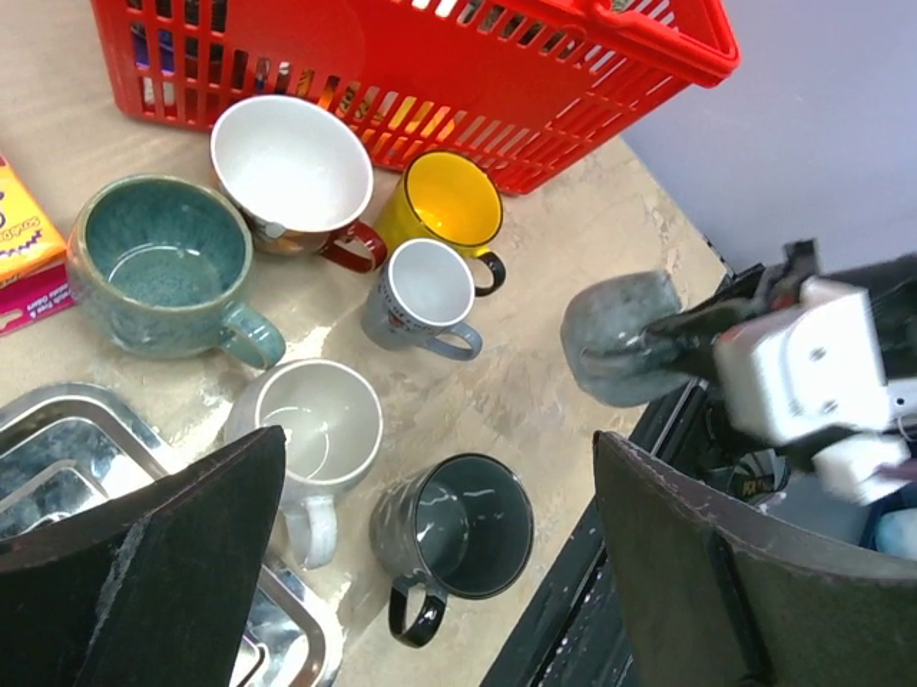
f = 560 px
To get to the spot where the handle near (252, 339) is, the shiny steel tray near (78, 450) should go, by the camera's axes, 0.106 meters right, 0.068 meters up and 0.006 meters forward.
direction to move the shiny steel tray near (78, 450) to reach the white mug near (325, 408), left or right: right
